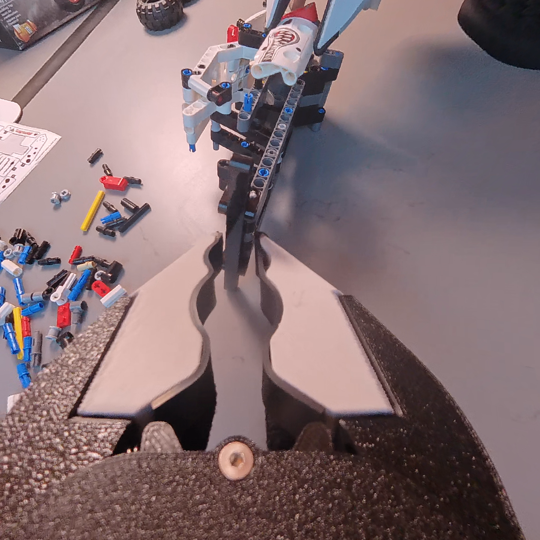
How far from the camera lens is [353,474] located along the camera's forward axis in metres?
0.052

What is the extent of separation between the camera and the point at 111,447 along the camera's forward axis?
5.5cm

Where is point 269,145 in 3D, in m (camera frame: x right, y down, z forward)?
(-0.001, -0.065, 0.160)

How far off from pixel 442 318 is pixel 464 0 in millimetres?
308

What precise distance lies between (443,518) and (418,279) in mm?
156

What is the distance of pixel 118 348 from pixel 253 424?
0.357 feet

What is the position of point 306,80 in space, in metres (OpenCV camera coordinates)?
(0.023, -0.126, 0.203)

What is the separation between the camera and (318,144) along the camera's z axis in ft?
0.812

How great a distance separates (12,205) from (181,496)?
31.2cm

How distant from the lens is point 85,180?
256 mm

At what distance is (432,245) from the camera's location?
19.8 centimetres

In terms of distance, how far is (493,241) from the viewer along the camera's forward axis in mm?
195

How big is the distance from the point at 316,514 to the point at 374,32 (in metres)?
0.386

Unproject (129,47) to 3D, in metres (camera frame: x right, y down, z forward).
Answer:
(-0.171, -0.270, 0.352)

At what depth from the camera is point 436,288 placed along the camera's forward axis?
0.607ft

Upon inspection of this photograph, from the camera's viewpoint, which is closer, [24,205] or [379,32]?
[24,205]

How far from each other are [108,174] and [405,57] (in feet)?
0.934

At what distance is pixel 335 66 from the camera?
20.4 cm

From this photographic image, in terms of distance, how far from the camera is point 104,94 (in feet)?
1.026
